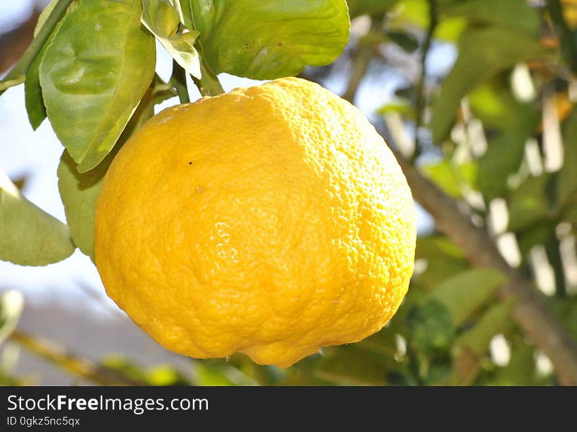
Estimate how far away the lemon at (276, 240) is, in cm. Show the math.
Edges: (94, 222), (415, 222)
Actual size ≈ 9.6 cm
Size in the image = 415 - 94 = 321 px
Focal length ≈ 1850 px
Depth = focal length * actual size / size in the image = 1850 * 9.6 / 321 = 55.3 cm
